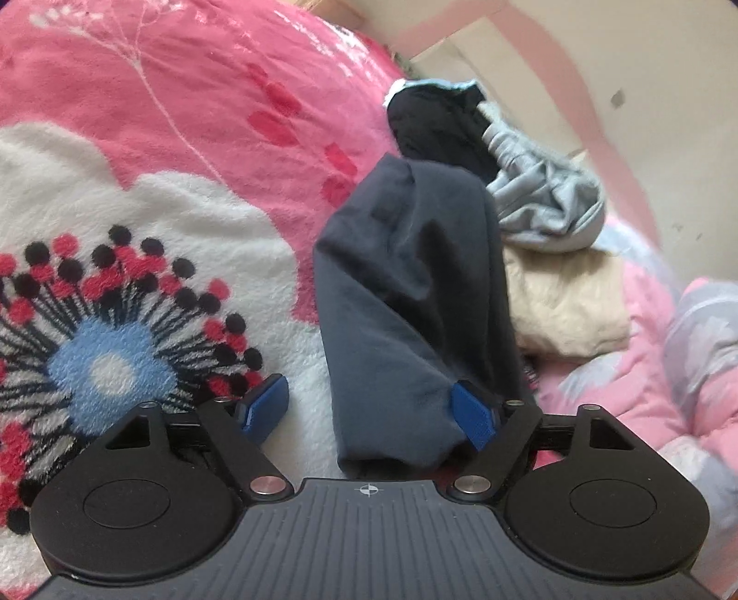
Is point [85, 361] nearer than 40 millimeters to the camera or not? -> no
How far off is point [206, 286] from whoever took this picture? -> 137 millimeters
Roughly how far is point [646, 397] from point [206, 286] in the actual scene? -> 443 millimeters
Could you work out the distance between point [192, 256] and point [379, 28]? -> 1343 millimeters
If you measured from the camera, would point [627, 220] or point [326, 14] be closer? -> point [326, 14]
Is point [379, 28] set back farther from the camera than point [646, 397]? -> yes
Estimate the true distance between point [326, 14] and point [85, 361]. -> 1222 millimeters
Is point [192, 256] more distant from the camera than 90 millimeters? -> yes
